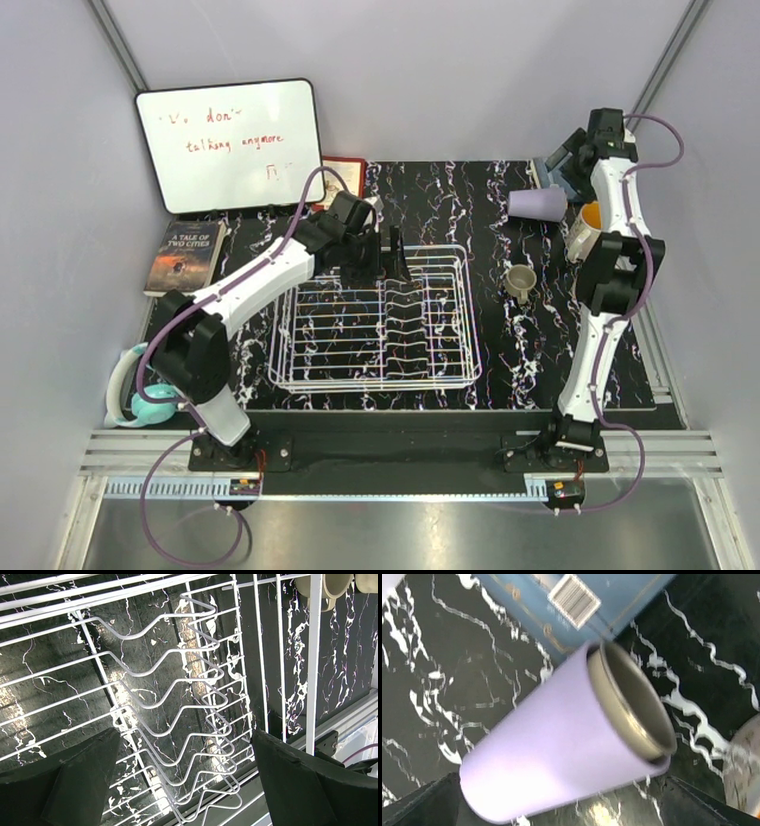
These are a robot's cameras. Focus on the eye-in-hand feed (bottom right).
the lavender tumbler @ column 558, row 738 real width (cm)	7
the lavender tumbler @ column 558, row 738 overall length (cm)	14
